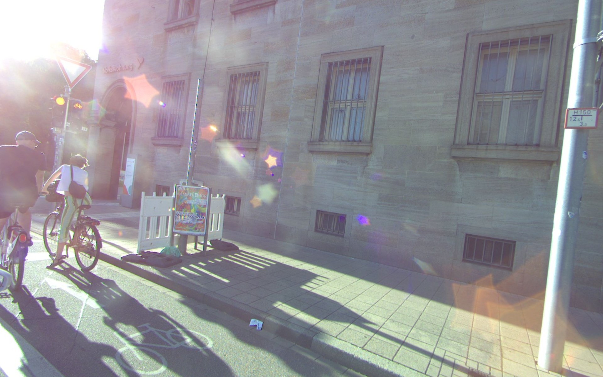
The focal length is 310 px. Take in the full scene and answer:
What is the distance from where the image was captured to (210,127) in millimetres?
9957

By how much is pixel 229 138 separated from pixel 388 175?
526 cm

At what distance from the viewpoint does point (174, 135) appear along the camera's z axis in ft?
35.7

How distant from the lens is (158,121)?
11.3 m

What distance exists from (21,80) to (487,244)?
44.7m

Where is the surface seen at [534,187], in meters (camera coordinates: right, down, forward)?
(4.13, -0.17, 5.53)

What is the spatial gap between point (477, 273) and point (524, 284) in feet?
2.43

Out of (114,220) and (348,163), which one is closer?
(348,163)

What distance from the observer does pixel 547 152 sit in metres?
5.38

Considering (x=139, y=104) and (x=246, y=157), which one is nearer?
(x=246, y=157)

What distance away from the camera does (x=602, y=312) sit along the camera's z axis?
4.95m

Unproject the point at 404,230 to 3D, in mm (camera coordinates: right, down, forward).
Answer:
(2193, 688, 6649)

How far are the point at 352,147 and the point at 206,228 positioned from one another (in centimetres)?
370

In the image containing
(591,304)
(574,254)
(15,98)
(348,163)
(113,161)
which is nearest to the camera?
(574,254)

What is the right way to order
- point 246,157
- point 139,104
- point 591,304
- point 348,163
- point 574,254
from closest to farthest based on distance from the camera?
point 574,254 → point 591,304 → point 348,163 → point 246,157 → point 139,104

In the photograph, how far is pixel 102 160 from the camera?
1381 cm

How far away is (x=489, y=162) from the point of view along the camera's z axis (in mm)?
5913

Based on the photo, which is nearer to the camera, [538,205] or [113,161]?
[538,205]

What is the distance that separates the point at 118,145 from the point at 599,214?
16639mm

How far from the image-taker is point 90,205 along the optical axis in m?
4.87

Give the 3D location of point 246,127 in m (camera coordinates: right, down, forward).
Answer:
(-1.73, -2.05, 9.52)

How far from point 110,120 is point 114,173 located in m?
2.34

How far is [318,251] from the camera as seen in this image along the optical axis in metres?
7.53
